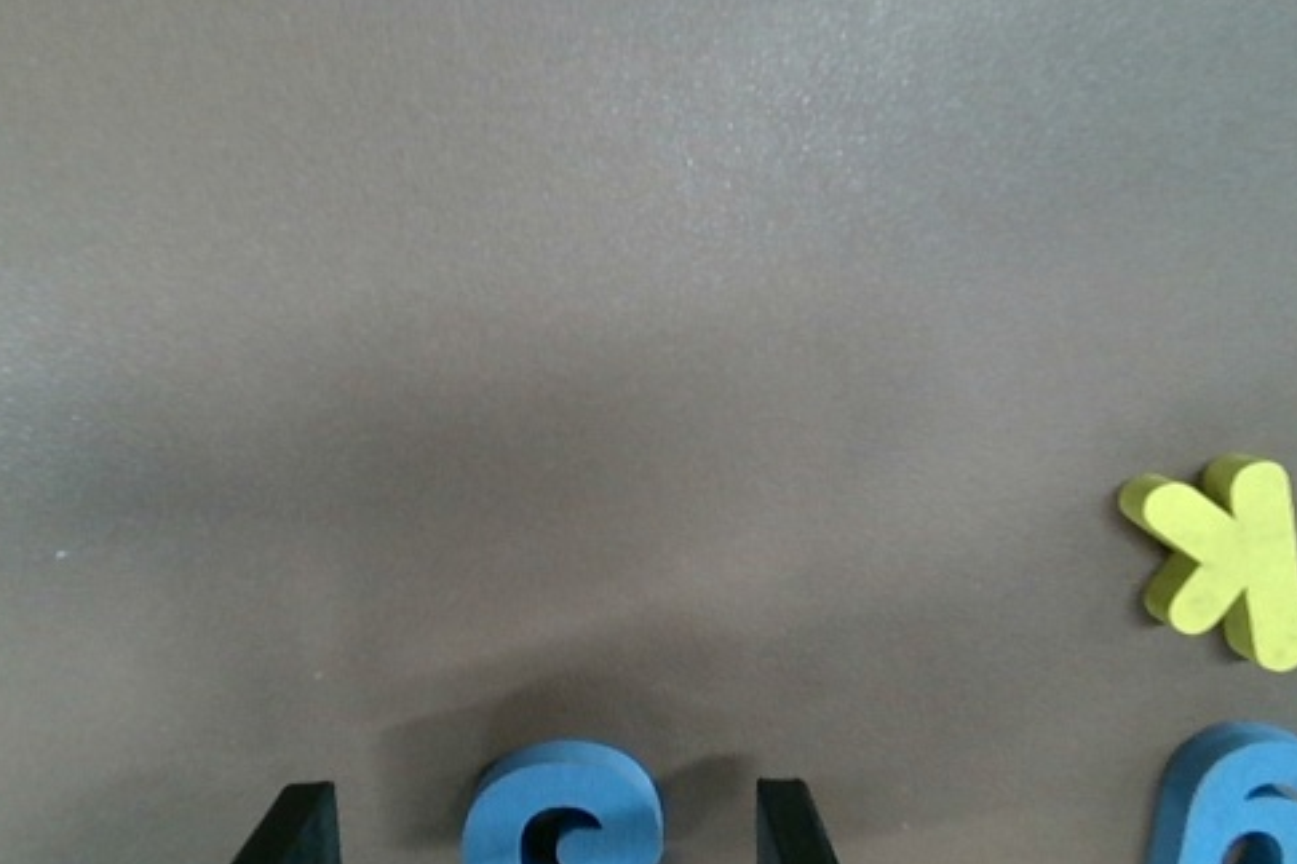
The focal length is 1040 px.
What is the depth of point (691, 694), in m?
0.17
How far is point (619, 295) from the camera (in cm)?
15.5
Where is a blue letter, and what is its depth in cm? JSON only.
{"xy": [562, 843], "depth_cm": 16.2}
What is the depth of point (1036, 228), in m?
0.15
